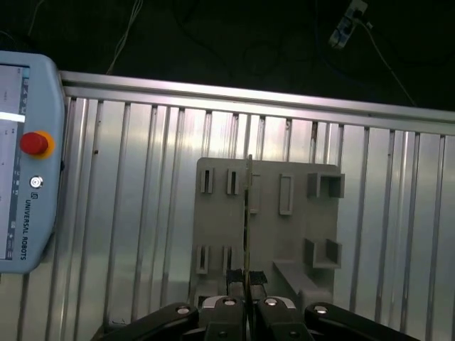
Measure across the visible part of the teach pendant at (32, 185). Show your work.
Actual size ~ 28.9 cm
Endpoints: (32, 53), (32, 269)
Size in pixels = 269 - 53 = 216 px
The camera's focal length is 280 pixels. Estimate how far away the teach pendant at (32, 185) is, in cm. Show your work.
Distance from the camera = focal length * actual size / size in pixels = 280 * 28.9 / 216 = 37.5 cm
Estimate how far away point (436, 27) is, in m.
1.303
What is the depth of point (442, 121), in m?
0.424
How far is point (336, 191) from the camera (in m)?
0.386
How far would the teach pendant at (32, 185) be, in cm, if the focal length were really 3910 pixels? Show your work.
Distance from the camera = focal length * actual size / size in pixels = 3910 * 28.9 / 216 = 523.1 cm
